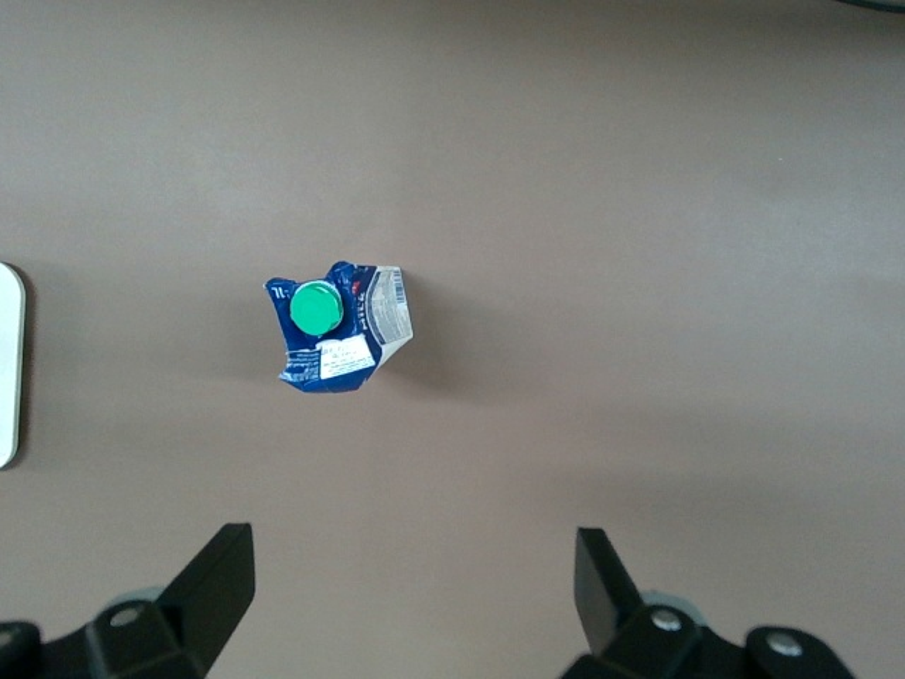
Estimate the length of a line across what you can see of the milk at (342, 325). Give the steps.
True size ≈ 7.9 cm
Endpoints: (332, 267), (353, 389)
Apparent size = √((353 − 332)² + (389 − 267)²) = 124 px
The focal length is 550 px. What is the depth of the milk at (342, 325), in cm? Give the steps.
Depth = focal length × true size ÷ apparent size = 550 × 7.9 ÷ 124 = 35.0 cm
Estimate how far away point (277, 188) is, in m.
0.53
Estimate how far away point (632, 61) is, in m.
0.50
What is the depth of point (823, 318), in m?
0.53
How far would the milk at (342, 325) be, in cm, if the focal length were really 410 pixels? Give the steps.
Depth = focal length × true size ÷ apparent size = 410 × 7.9 ÷ 124 = 26.1 cm
